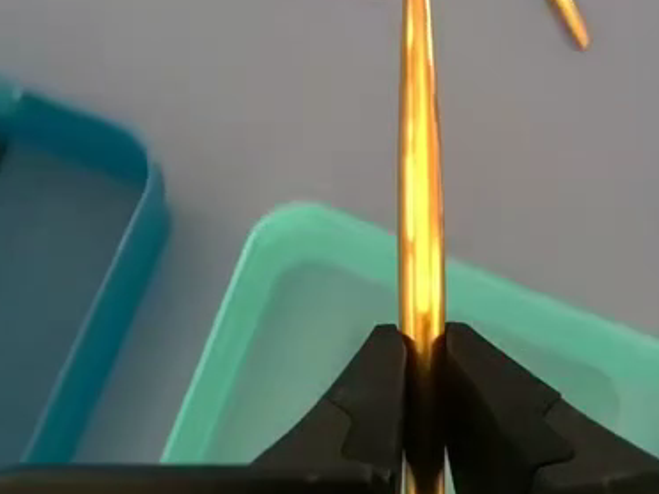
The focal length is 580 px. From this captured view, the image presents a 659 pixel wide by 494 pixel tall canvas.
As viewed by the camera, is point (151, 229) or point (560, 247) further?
point (560, 247)

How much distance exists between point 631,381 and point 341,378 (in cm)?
22.7

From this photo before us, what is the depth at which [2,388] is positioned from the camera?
241mm

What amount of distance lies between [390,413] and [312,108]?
21.3 cm

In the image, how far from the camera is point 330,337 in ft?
0.826

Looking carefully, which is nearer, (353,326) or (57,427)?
(57,427)

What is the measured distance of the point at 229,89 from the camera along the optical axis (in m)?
0.263

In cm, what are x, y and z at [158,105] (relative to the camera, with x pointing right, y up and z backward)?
(-7.6, 6.3, -26.0)

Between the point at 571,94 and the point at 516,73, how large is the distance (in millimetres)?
29

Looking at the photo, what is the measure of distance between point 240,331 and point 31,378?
0.086m

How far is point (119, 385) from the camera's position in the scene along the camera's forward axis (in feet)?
0.803

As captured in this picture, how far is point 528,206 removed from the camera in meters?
0.266

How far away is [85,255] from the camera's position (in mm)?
250

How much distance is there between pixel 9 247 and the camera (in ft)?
0.814

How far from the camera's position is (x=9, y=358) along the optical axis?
243 millimetres

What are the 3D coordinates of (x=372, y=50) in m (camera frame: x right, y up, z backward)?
(0.021, 0.093, -0.270)

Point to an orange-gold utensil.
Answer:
(417, 137)
